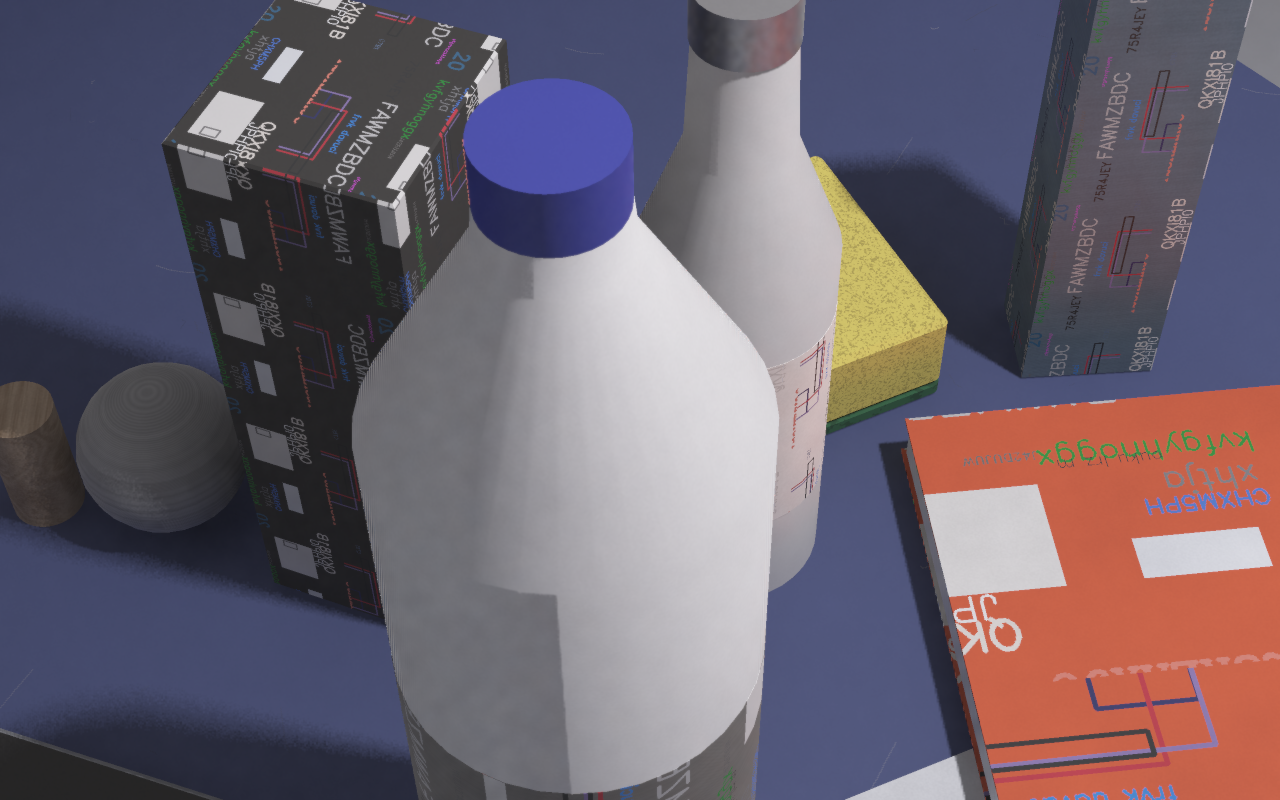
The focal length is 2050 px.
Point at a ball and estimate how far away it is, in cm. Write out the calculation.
Pixel: (160, 447)
Edge pixels: (135, 367), (177, 530)
Size in the image = √((177 − 135)² + (530 − 367)²) = 168 px
True size ≈ 5.5 cm
Depth = focal length × true size / size in the image = 2050 × 5.5 / 168 = 67.1 cm
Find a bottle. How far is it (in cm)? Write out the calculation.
Pixel: (569, 486)
Edge pixels: (352, 439), (777, 439)
Size in the image = 777 − 352 = 425 px
True size ≈ 8.6 cm
Depth = focal length × true size / size in the image = 2050 × 8.6 / 425 = 41.5 cm
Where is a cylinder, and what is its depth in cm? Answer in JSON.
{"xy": [37, 457], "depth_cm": 67.2}
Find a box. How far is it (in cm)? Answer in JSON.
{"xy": [322, 245], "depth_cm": 53.6}
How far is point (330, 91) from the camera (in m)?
0.541
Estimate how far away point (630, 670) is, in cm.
41.9
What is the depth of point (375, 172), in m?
0.521
